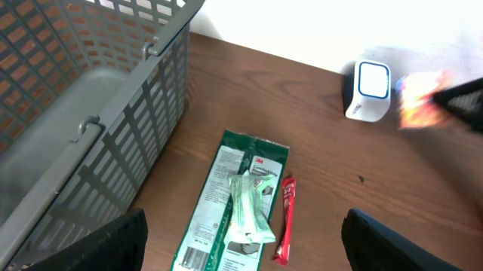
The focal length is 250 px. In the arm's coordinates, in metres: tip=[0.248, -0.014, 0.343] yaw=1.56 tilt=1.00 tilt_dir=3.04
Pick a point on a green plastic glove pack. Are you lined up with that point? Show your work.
Green plastic glove pack: pixel (215, 248)
Spot straight below the gripper: (208, 267)
Error right in the picture ≈ 0.010 m
Error up in the picture ≈ 0.026 m
Picture right, in the arm's axes = (cos(yaw), sin(yaw)) = (cos(1.56), sin(1.56)) = (0.011, 1.000)
Picture up, in the arm's axes = (-sin(yaw), cos(yaw)) = (-1.000, 0.011)
Move = error right × picture right + error up × picture up = 0.010 × (0.011, 1.000) + 0.026 × (-1.000, 0.011) = (-0.026, 0.010) m
Target = tip + move = (0.248, -0.014) + (-0.026, 0.010) = (0.222, -0.004) m
Distance to move = √((-0.026)² + 0.010²) = 0.028 m
Lined up (within 0.02 m)? 0.028 ≥ 0.02, so no
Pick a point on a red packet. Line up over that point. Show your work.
Red packet: pixel (281, 257)
Spot straight below the gripper: (208, 267)
Error right in the picture ≈ 0.117 m
Error up in the picture ≈ 0.015 m
Picture right, in the arm's axes = (cos(yaw), sin(yaw)) = (cos(1.56), sin(1.56)) = (0.011, 1.000)
Picture up, in the arm's axes = (-sin(yaw), cos(yaw)) = (-1.000, 0.011)
Move = error right × picture right + error up × picture up = 0.117 × (0.011, 1.000) + 0.015 × (-1.000, 0.011) = (-0.014, 0.117) m
Target = tip + move = (0.248, -0.014) + (-0.014, 0.117) = (0.234, 0.103) m
Distance to move = √((-0.014)² + 0.117²) = 0.118 m
Lined up before moving (within 0.02 m)? 0.118 ≥ 0.02, so no
